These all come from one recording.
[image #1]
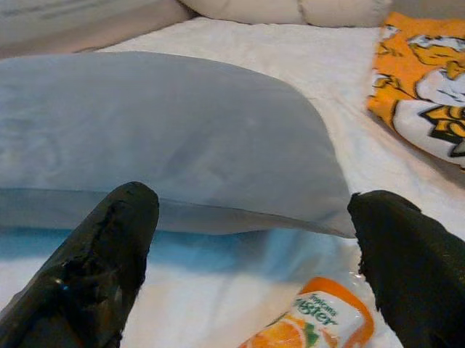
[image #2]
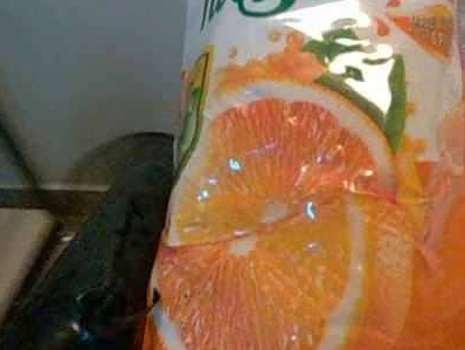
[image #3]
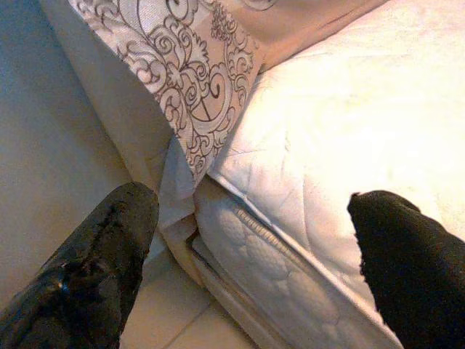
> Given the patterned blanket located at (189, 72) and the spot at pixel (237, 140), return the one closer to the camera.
patterned blanket located at (189, 72)
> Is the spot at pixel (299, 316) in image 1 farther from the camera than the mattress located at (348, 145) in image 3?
Nope.
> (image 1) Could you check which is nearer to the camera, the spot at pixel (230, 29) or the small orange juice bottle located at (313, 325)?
small orange juice bottle located at (313, 325)
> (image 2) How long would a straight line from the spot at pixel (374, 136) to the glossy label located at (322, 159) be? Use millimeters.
8
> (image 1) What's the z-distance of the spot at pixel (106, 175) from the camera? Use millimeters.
206
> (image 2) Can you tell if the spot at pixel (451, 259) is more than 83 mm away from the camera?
Nope.
